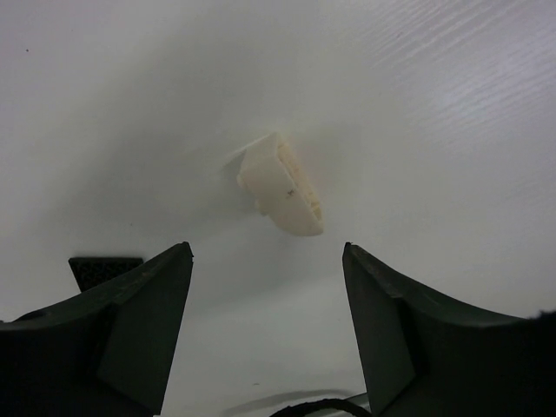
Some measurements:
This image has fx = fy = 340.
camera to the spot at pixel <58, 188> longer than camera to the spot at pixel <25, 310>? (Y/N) N.
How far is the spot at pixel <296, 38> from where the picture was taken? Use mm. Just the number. 152
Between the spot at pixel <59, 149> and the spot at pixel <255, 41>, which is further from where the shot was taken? spot at pixel <59, 149>
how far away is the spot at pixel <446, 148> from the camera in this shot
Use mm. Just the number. 175
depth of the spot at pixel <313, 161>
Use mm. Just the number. 181
